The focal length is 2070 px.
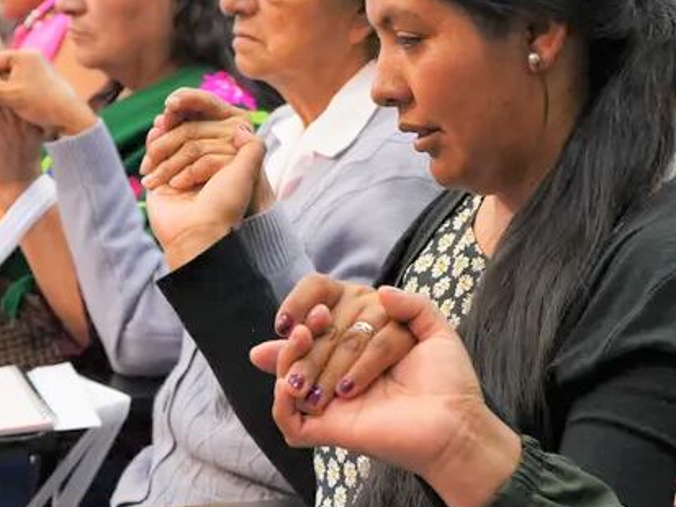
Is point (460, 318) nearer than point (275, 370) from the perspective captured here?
No

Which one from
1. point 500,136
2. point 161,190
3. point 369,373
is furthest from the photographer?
point 161,190

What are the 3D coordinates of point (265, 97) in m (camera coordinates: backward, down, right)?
(-2.96, -0.22, -0.10)

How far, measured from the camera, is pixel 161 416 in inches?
94.0

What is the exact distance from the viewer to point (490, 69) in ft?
5.59

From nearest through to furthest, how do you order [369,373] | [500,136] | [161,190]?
1. [369,373]
2. [500,136]
3. [161,190]

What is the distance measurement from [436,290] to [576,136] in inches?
7.8

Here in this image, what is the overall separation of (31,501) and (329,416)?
4.07ft

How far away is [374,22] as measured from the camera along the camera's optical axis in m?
1.77

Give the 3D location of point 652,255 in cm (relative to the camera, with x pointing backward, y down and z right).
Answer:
(-160, 0, 24)

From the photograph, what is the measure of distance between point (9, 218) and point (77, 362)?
26 cm

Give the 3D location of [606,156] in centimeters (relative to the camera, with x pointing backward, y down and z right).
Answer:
(-168, -8, 22)

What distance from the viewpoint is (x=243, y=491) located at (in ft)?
7.26

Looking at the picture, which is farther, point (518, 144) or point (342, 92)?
point (342, 92)

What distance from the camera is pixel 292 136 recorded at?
2477 millimetres

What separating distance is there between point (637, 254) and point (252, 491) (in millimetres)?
725

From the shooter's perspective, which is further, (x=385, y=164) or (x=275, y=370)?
(x=385, y=164)

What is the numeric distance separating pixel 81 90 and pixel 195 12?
33 cm

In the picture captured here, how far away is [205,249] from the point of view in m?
1.93

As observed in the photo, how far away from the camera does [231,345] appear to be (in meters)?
1.91

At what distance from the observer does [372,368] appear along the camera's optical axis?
1.36 metres

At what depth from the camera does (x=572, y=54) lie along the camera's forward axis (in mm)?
1728

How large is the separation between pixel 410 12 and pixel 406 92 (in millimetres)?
67
